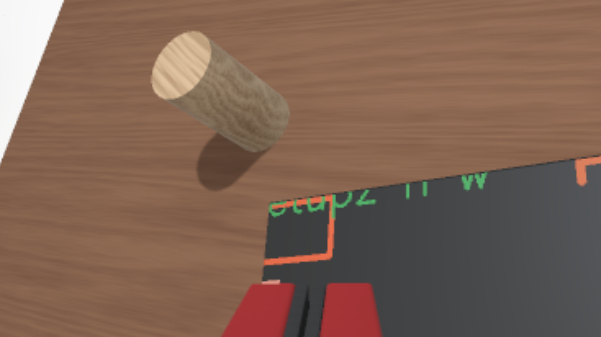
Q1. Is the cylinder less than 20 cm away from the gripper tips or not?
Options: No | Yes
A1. Yes

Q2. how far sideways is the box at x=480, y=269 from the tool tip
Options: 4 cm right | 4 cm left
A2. 4 cm right

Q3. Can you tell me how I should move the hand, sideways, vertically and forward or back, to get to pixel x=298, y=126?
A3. 2 cm left; 0 cm up; 13 cm forward

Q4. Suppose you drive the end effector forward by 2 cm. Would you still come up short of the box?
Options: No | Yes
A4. Yes

